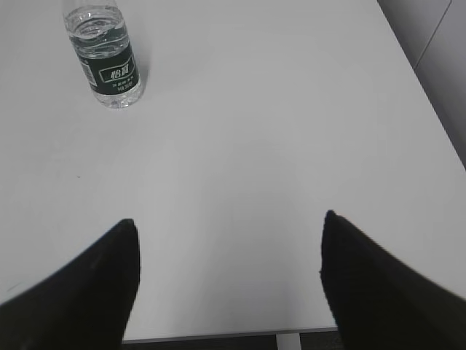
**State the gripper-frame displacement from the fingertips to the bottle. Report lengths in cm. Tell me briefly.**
Move the gripper 12.7 cm left, 1.6 cm up and 29.7 cm forward.

